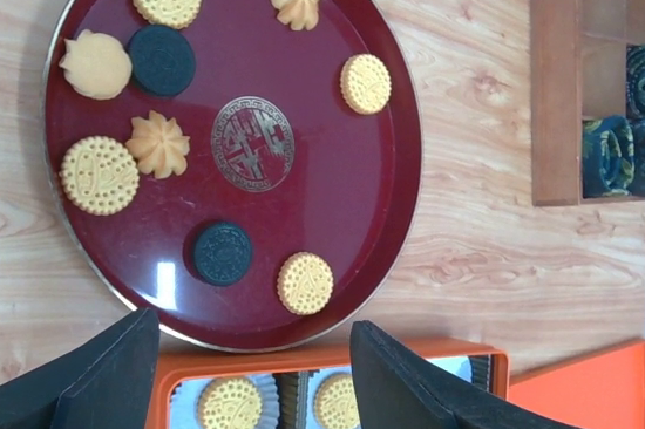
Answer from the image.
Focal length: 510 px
Should a centred tool travel towards or away from the left side of the frame to grab the orange compartment tray at column 181, row 367?
towards

To find the golden cookie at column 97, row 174 in a copy of this photo flipped top-to-bottom, should you look on the left or right?
left

